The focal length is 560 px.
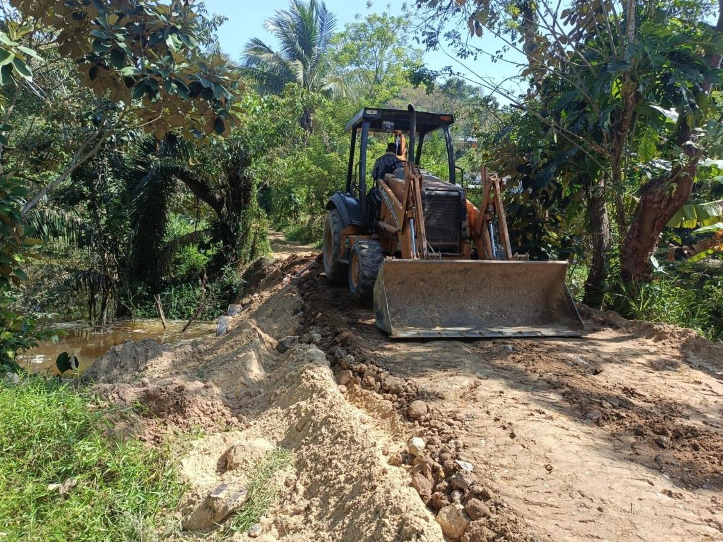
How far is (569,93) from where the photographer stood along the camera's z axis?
7.44 m

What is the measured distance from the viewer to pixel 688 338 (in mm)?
6032

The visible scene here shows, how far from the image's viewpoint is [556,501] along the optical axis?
2822mm

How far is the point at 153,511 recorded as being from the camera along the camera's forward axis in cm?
361

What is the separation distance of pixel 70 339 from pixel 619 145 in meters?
9.34

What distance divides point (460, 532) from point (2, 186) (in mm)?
4913

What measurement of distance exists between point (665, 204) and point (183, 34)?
19.7 feet

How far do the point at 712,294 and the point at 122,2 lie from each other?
7.77 meters

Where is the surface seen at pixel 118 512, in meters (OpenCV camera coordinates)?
(-1.56, 1.55, 3.58)

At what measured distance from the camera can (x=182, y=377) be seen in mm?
5233

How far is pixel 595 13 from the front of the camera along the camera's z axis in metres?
8.29

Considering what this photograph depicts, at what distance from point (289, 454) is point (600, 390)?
2510 mm

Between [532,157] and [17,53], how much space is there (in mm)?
6274

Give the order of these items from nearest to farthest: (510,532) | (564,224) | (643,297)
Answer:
(510,532)
(643,297)
(564,224)

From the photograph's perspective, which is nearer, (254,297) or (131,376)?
(131,376)

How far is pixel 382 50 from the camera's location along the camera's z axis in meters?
26.0

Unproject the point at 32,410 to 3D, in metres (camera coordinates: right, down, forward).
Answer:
(-2.49, 1.05, 4.21)

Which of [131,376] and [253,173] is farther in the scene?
[253,173]

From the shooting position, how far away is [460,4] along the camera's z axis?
28.0 feet

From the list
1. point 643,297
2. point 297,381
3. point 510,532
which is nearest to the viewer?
point 510,532

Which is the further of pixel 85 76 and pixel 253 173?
pixel 253 173

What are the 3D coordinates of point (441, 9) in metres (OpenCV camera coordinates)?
(1.42, -4.61, 9.87)

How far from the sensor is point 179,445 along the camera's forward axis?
414 cm
